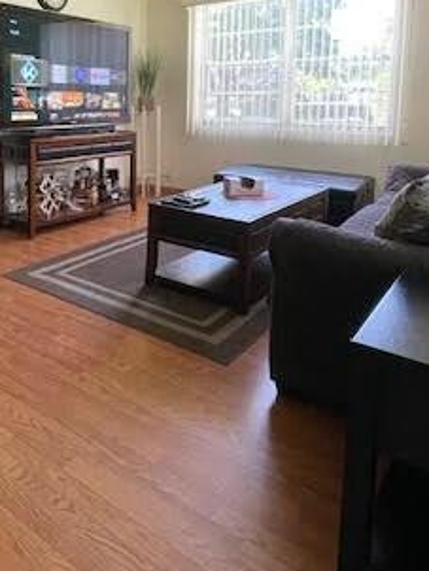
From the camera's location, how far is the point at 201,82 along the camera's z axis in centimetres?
459

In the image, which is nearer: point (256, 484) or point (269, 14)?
point (256, 484)

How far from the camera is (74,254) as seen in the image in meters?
3.16

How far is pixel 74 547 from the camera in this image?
1.32 meters

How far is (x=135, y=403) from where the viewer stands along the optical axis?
184 centimetres

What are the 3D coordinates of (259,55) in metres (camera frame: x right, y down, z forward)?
(0.43, -2.11, 4.25)

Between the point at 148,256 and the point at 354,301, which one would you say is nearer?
the point at 354,301

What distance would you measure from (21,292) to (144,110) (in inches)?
111

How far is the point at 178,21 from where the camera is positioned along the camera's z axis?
177 inches

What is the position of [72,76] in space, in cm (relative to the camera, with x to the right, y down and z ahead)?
(-115, -170, 360)

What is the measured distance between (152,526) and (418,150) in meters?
3.56

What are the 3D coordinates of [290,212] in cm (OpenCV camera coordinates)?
(39, -41, 271)

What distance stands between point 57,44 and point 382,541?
138 inches

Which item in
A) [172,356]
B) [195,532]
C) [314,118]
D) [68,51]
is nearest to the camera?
[195,532]

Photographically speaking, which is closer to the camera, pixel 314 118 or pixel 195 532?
pixel 195 532

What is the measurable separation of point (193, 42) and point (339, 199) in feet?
7.23

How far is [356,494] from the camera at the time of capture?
1155 mm

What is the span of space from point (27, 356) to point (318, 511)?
3.79ft

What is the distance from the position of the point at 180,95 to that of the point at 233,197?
8.03ft

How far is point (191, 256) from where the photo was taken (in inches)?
124

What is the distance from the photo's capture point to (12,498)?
55.5 inches

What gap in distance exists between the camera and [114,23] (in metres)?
4.09

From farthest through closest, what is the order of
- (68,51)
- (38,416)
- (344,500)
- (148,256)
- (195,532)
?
1. (68,51)
2. (148,256)
3. (38,416)
4. (195,532)
5. (344,500)
